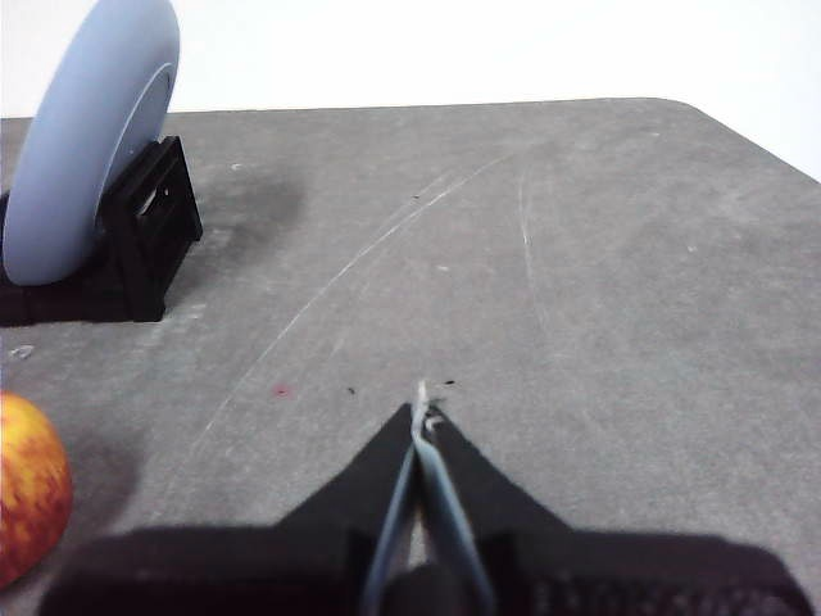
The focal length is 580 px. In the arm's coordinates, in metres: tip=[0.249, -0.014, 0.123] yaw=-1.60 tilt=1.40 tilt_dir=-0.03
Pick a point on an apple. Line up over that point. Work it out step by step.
Apple: at (26, 481)
Spot straight below the gripper: below the image
Offset right in the image ≈ -0.136 m
Offset up in the image ≈ 0.040 m
Image right, in the arm's axes = (cos(yaw), sin(yaw)) = (cos(-1.60), sin(-1.60)) = (-0.029, -1.000)
Image up, in the arm's axes = (-sin(yaw), cos(yaw)) = (1.000, -0.029)
Move = offset right × image right + offset up × image up = -0.136 × (-0.029, -1.000) + 0.040 × (1.000, -0.029) = (0.044, 0.135) m
Target = tip + move = (0.249, -0.014) + (0.044, 0.135) = (0.293, 0.121) m
Distance to move = √(0.044² + 0.135²) = 0.142 m
Already lined up (within 0.02 m)? 0.142 ≥ 0.02, so no
